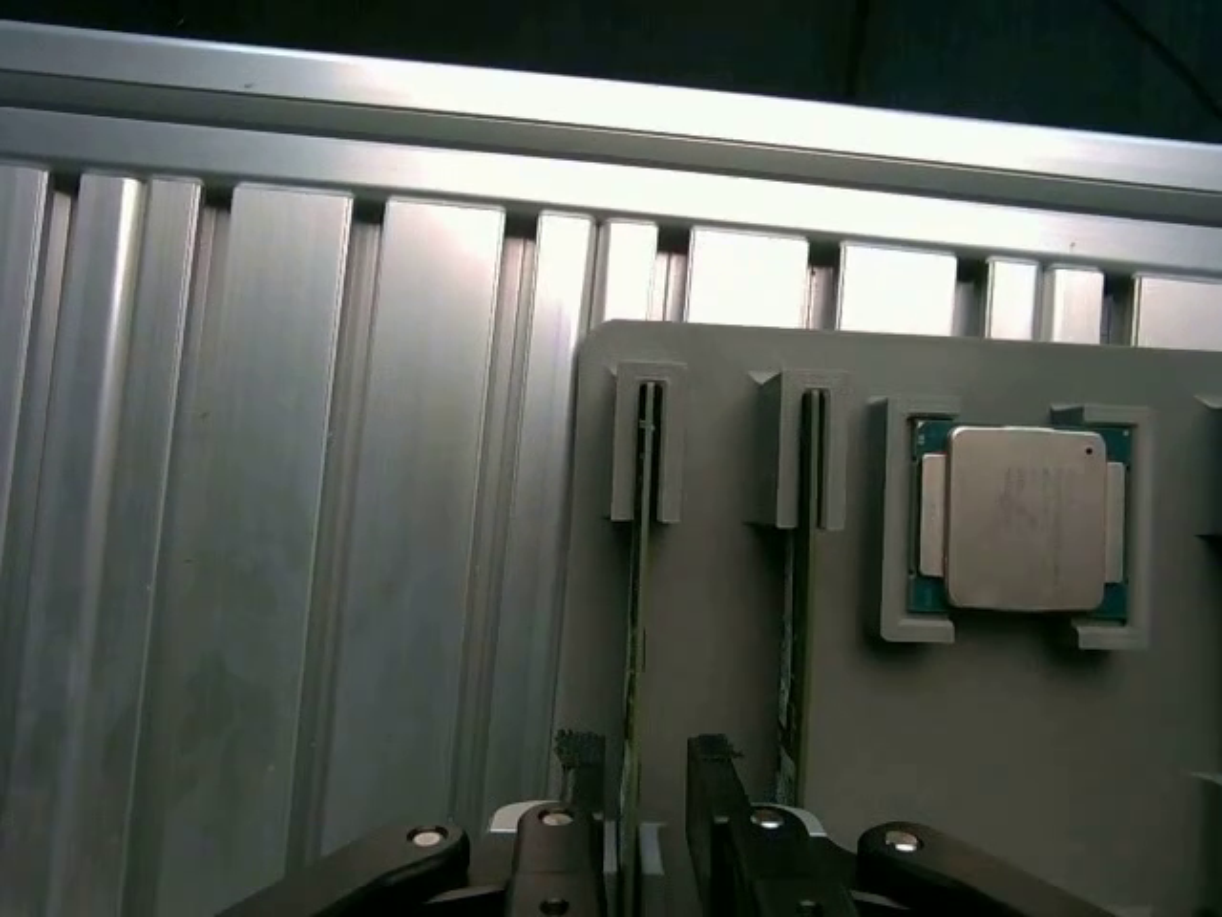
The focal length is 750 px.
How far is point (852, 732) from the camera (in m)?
0.184
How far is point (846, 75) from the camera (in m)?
1.078
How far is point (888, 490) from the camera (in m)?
0.177
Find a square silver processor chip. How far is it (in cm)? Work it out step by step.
Pixel: (1024, 486)
Endpoints: (1024, 611), (1028, 429)
Size in pixels = sqrt((1028 - 1024)^2 + (611 - 429)^2) = 182 px
Real size: about 4.2 cm
Depth = focal length * real size / size in pixels = 750 * 4.2 / 182 = 17.3 cm
